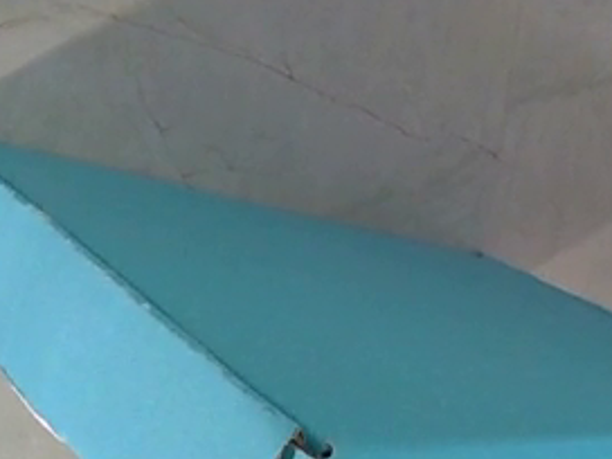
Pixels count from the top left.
point column 55, row 311/point column 419, row 7 farther from lens - point column 419, row 7
nearest pick (point column 568, row 417, point column 273, row 100) - point column 568, row 417
point column 419, row 7 to point column 601, row 86 dist - 10.4 cm
point column 181, row 239 or point column 320, row 91 in front - point column 181, row 239
depth reading for point column 601, row 86 - 32.8 cm
